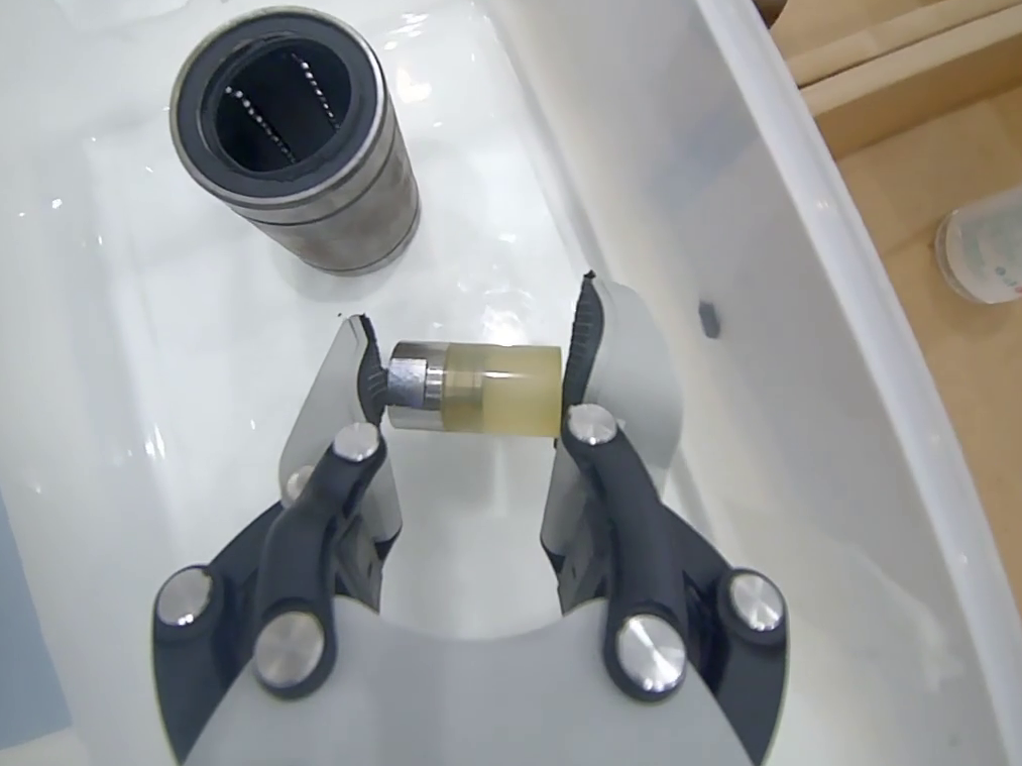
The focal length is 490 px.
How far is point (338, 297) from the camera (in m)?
0.17
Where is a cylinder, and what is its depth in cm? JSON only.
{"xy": [287, 128], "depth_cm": 14.3}
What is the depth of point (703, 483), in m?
0.16
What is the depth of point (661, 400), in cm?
9.5
